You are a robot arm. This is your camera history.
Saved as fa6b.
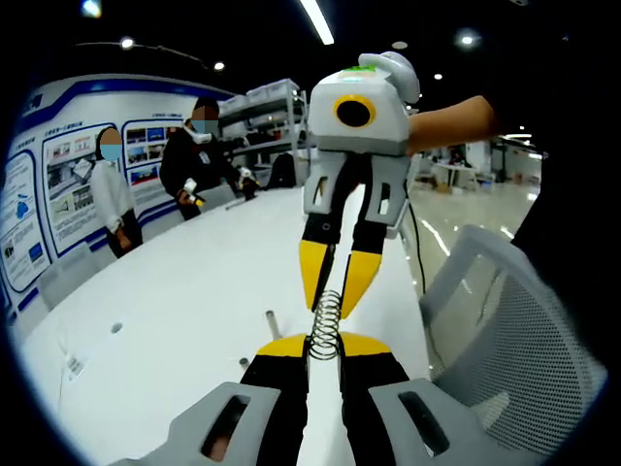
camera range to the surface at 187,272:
49.8 centimetres
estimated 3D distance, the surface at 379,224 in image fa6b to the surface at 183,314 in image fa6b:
40.9 centimetres
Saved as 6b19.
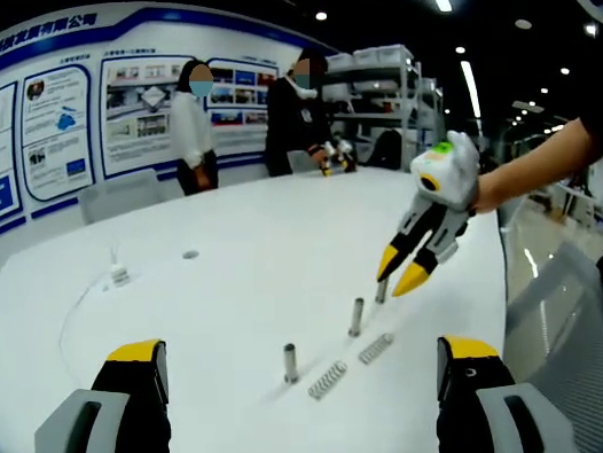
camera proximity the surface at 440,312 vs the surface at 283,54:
The surface at 440,312
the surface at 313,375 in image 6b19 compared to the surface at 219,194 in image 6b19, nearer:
The surface at 313,375 in image 6b19
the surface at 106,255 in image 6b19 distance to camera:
48.2 centimetres
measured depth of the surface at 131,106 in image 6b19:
146.5 centimetres
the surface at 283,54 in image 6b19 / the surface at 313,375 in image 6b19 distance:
316.9 centimetres
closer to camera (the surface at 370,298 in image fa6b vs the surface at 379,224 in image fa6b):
The surface at 379,224 in image fa6b
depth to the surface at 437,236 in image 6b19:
25.7 centimetres
